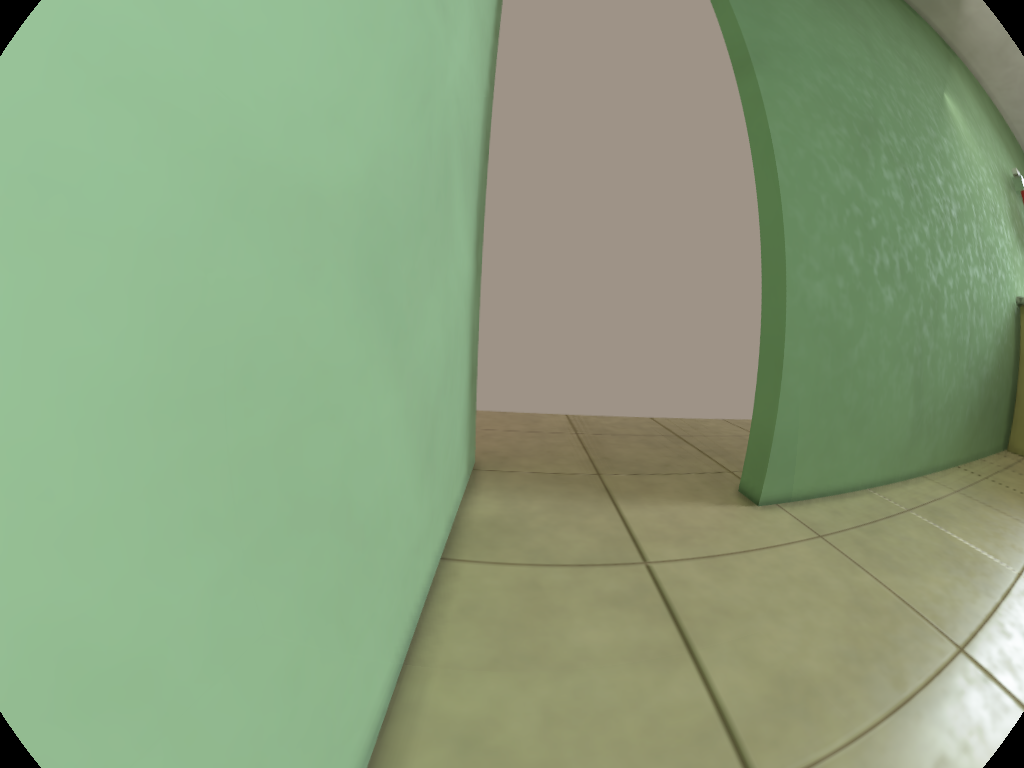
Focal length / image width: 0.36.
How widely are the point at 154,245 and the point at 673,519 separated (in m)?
0.827

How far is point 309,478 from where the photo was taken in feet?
0.582

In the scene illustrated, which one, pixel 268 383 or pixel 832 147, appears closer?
pixel 268 383

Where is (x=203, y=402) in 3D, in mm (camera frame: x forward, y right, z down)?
(100, -112, 7)

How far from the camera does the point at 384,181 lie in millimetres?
248

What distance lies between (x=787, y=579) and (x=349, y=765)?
0.643 m

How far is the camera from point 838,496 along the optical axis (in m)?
0.687

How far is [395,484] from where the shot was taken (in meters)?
0.330

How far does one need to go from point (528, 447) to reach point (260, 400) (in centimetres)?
106.9

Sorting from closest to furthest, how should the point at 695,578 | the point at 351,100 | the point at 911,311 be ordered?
the point at 351,100, the point at 695,578, the point at 911,311

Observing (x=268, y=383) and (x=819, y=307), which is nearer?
(x=268, y=383)

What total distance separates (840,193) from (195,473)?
1.219 metres

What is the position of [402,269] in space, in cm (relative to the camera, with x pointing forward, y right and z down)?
(32.0, -10.2, -10.7)

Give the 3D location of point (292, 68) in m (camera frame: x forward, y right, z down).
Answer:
(0.105, -0.104, -0.150)

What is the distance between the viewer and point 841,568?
408mm

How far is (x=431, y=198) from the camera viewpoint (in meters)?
0.390

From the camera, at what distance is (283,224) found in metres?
0.137

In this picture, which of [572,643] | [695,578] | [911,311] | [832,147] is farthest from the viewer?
[911,311]

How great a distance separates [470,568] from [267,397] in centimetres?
47.5

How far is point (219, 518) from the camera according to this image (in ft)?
0.340

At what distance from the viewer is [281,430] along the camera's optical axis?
15.2 centimetres

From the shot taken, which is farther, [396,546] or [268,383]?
[396,546]

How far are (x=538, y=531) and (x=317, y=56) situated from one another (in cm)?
71.0
